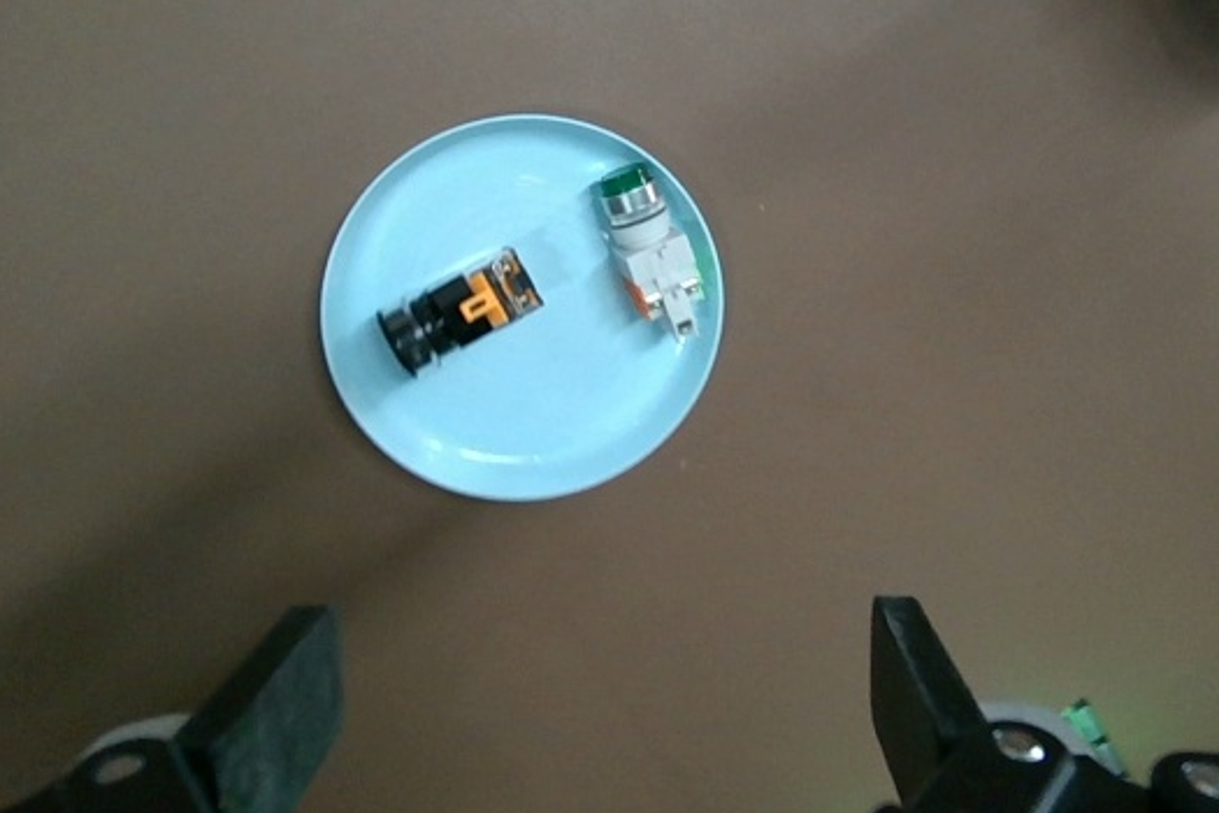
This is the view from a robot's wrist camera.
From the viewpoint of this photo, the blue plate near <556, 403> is 447 mm away.
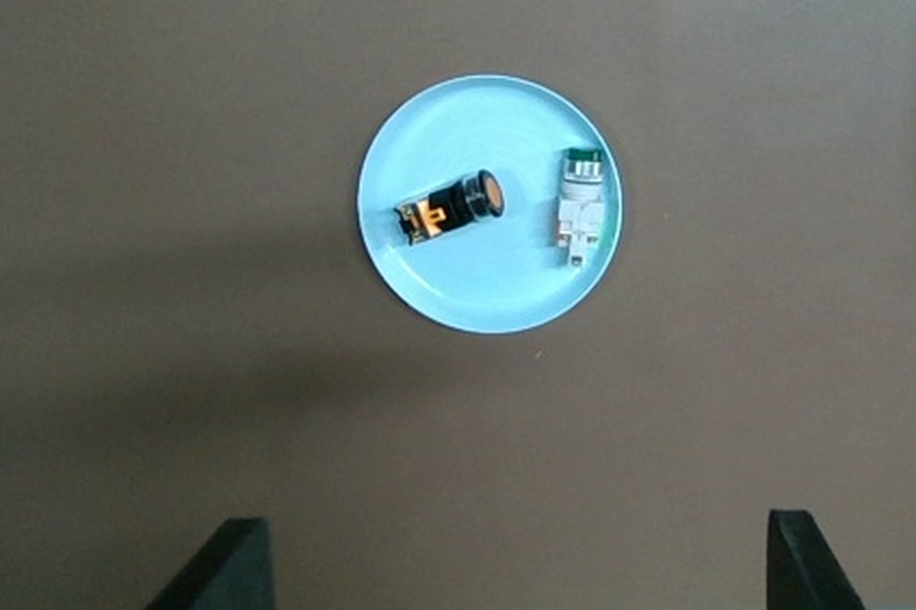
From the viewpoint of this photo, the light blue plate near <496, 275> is 614 mm away.
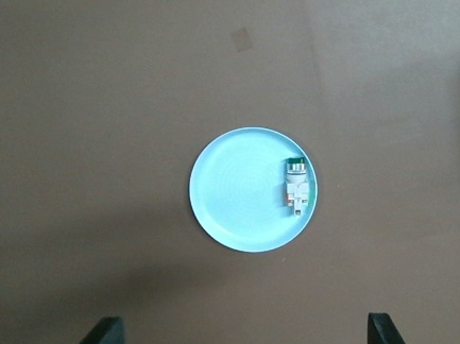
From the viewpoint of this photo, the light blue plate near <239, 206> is 615 mm away.
